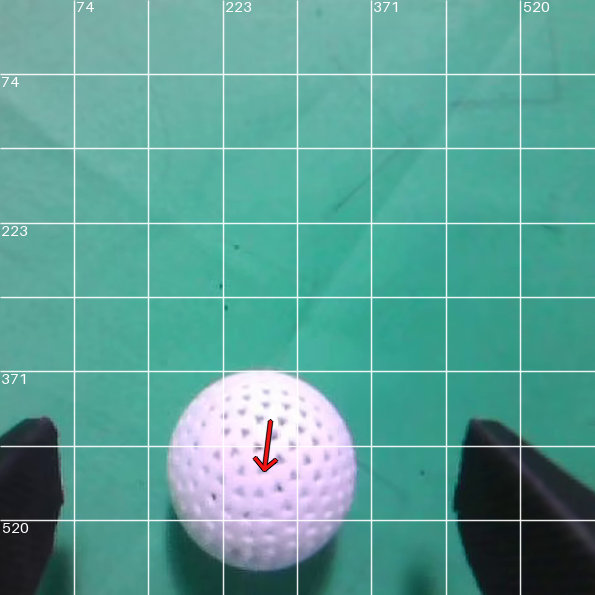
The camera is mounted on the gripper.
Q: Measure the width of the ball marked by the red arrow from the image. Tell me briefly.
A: 0.038 m or so.
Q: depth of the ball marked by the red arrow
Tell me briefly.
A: About 0.124 m.
